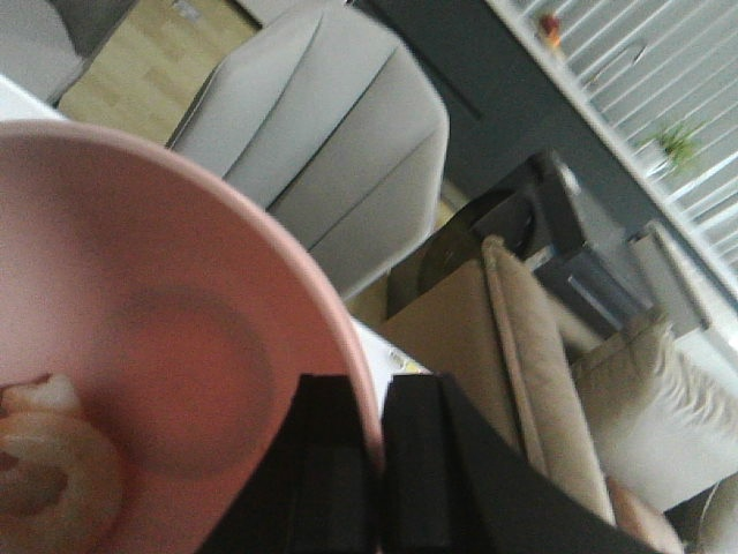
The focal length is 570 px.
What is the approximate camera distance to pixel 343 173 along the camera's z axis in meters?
1.098

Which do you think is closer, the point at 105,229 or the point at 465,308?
the point at 105,229

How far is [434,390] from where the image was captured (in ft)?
0.356

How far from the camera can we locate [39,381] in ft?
0.562

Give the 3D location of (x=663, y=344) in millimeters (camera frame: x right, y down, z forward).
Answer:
(729, 197, 1402)

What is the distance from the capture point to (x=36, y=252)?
15.3 cm

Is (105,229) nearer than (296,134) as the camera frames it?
Yes

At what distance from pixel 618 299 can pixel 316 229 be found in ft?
3.380

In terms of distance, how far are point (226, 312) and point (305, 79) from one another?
914 millimetres

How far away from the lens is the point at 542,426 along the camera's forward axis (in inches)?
45.52

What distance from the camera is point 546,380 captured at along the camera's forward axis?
125.7 centimetres

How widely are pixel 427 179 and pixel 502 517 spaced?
989mm

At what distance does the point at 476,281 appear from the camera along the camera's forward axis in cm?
155.1

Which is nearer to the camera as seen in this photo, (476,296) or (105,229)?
(105,229)

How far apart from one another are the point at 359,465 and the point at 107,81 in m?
2.120

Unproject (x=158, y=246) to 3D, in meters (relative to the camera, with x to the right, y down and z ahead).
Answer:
(-0.055, -0.005, 0.153)

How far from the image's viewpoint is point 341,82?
3.412 feet

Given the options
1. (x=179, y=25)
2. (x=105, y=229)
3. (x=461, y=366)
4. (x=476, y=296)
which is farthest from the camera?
(x=179, y=25)

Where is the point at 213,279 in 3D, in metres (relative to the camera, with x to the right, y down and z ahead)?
(-0.042, 0.004, 0.156)

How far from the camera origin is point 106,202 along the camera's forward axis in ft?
0.467

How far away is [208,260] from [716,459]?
67.23 inches

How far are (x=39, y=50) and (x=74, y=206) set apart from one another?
1134mm

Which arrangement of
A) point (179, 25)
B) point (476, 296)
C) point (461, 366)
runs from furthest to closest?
1. point (179, 25)
2. point (476, 296)
3. point (461, 366)
